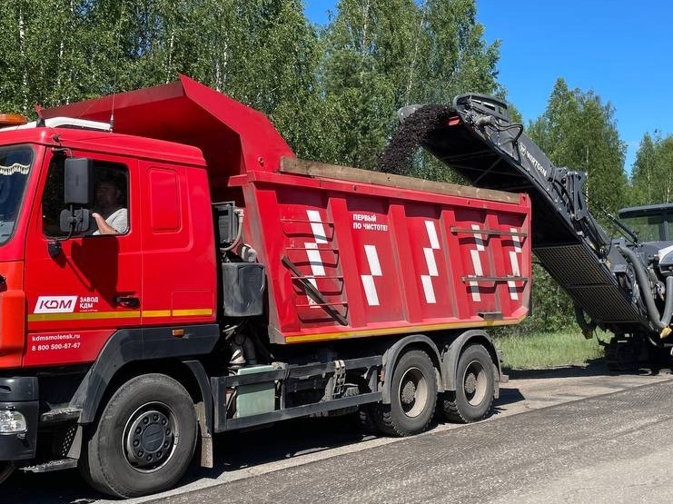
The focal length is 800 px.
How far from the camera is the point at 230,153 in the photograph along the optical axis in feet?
25.0

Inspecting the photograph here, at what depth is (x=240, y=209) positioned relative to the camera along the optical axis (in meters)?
7.61

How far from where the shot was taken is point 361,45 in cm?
2739

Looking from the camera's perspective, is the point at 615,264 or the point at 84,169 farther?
the point at 615,264

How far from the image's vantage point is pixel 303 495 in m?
6.39

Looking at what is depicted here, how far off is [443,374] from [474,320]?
32.9 inches

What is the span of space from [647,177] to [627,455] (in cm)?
3942

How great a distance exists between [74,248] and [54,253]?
19 cm

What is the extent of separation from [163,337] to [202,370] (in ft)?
1.69

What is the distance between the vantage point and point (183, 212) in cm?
693

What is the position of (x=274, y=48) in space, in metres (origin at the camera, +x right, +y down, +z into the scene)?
(-1.45, -4.83, 19.22)

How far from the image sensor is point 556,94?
44184 mm

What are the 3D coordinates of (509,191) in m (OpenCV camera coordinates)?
(2.78, -0.97, 12.64)

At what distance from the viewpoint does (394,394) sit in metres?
8.81

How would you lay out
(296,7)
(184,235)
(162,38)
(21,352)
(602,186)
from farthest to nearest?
(602,186) > (296,7) > (162,38) > (184,235) > (21,352)

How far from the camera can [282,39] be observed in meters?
19.3

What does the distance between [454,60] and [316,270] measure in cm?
2328

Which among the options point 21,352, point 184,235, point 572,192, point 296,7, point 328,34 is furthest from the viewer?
point 328,34

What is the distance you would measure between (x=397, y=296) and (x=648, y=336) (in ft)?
28.3

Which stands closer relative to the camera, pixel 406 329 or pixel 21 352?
pixel 21 352

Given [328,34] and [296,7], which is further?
[328,34]

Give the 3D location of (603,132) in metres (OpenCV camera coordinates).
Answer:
(11.60, -5.21, 34.10)

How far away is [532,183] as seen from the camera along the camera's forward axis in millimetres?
12096
